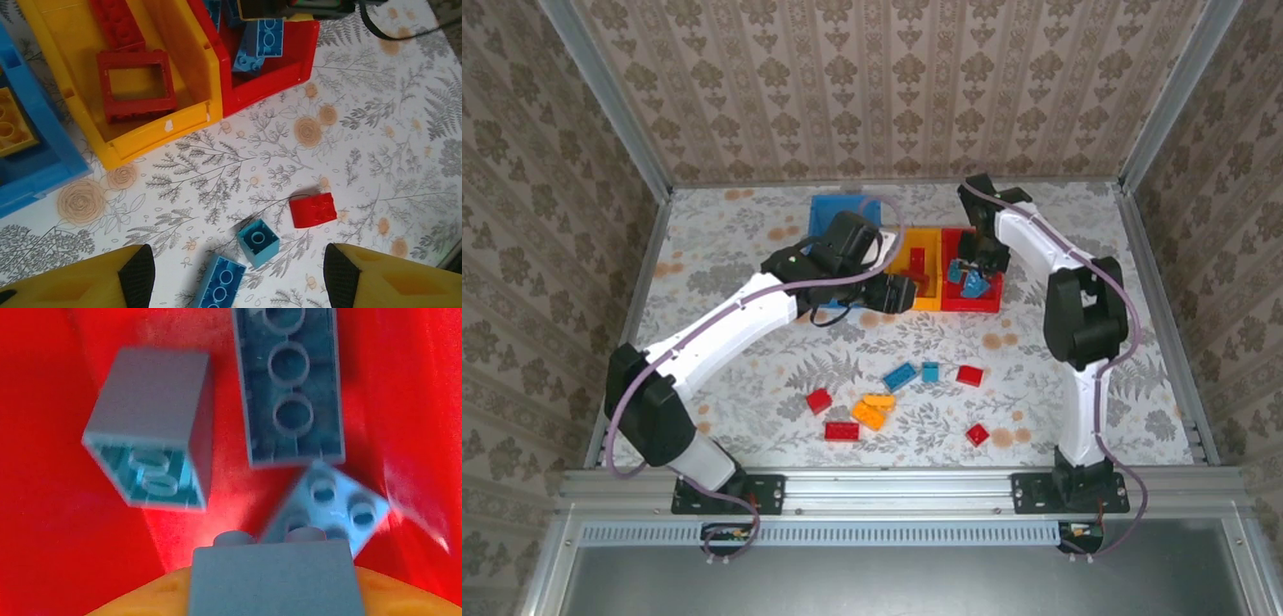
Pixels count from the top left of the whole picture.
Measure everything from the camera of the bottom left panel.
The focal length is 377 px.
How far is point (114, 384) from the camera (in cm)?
12.0
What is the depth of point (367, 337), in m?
0.12
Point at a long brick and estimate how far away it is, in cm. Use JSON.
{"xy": [285, 369], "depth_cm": 11.8}
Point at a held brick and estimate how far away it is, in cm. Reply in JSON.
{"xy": [275, 606], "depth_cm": 6.8}
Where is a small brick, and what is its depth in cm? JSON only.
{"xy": [327, 505], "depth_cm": 12.7}
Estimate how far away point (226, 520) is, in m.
0.16
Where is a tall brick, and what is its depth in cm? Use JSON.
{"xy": [153, 421], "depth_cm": 11.3}
